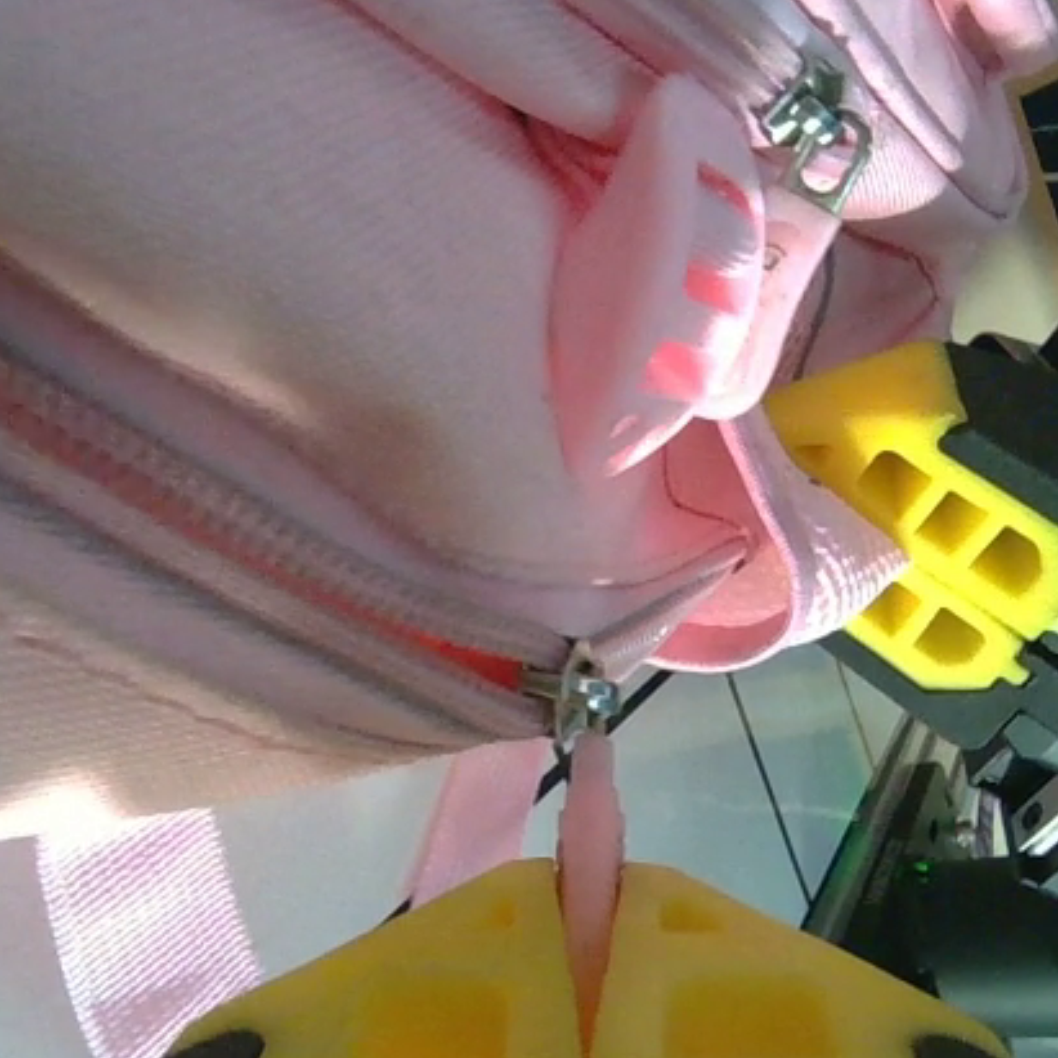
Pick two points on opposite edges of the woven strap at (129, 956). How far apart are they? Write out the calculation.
True size ≈ 2.8 cm
Edges: (66, 976), (243, 923)
Apparent size = √((243 - 66)² + (976 - 923)²) = 185 px
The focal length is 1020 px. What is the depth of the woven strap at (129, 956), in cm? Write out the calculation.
Depth = focal length × true size / apparent size = 1020 × 2.8 / 185 = 15.4 cm
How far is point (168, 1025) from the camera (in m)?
0.14
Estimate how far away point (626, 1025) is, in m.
0.07
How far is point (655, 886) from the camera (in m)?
0.09
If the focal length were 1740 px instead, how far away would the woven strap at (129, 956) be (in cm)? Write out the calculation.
Depth = focal length × true size / apparent size = 1740 × 2.8 / 185 = 26.3 cm
